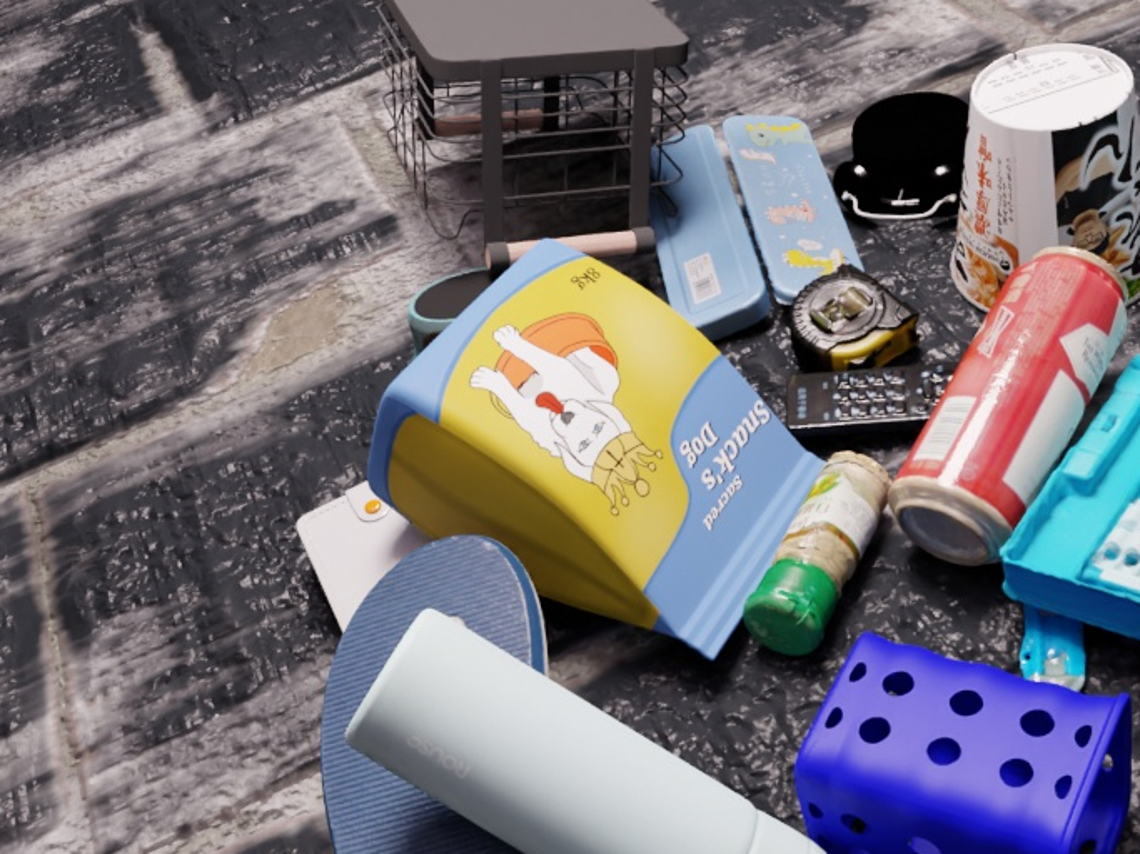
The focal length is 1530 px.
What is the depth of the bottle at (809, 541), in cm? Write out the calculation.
Edges: (867, 455), (769, 650)
Real size ≈ 11.0 cm
Size in the image = √((867 - 769)² + (650 - 455)²) = 218 px
Depth = focal length · real size / size in the image = 1530 · 11.0 / 218 = 77.2 cm
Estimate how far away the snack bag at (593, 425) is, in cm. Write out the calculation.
Edges: (408, 364), (772, 561)
Real size ≈ 21.6 cm
Size in the image = √((772 - 408)² + (561 - 364)²) = 414 px
Depth = focal length · real size / size in the image = 1530 · 21.6 / 414 = 79.8 cm
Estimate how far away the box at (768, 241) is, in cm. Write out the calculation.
Edges: (693, 126), (767, 317)
Real size ≈ 13.4 cm
Size in the image = √((767 - 693)² + (317 - 126)²) = 205 px
Depth = focal length · real size / size in the image = 1530 · 13.4 / 205 = 100.0 cm
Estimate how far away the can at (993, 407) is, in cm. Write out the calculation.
Edges: (1095, 254), (930, 554)
Real size ≈ 17.4 cm
Size in the image = √((1095 - 930)² + (554 - 254)²) = 342 px
Depth = focal length · real size / size in the image = 1530 · 17.4 / 342 = 77.8 cm
